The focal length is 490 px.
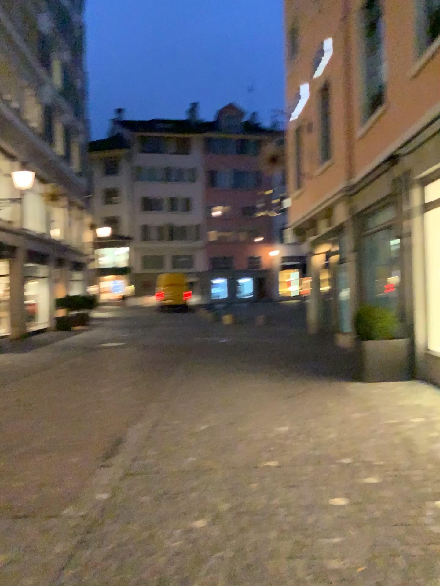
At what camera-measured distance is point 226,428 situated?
4625 millimetres

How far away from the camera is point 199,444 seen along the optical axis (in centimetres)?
423

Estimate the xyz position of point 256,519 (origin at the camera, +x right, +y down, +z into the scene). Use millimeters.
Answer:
(217, 1348, 2807)

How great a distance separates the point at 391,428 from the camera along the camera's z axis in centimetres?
448

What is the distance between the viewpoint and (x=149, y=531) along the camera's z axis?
2.77 m

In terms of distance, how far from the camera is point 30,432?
15.2 ft

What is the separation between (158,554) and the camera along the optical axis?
2.55 meters

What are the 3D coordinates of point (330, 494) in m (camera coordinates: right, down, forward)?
(0.70, 1.32, 3.08)

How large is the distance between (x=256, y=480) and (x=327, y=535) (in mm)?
832

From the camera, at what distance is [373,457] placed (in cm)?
374

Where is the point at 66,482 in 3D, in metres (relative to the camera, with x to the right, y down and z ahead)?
(-1.10, 1.42, 3.52)

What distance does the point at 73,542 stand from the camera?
2.68 m

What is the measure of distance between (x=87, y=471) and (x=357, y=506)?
2015mm

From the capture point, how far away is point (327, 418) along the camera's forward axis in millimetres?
4793
